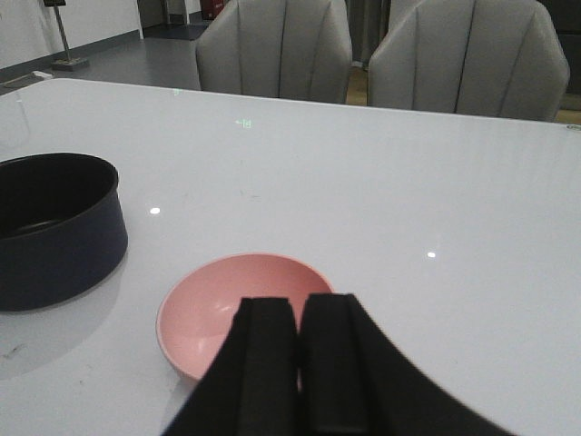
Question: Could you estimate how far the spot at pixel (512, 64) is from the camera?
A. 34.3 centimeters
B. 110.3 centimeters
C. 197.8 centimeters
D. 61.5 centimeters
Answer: B.

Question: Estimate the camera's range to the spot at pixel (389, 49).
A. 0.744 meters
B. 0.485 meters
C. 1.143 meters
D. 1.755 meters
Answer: C.

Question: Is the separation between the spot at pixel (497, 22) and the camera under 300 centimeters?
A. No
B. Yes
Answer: B.

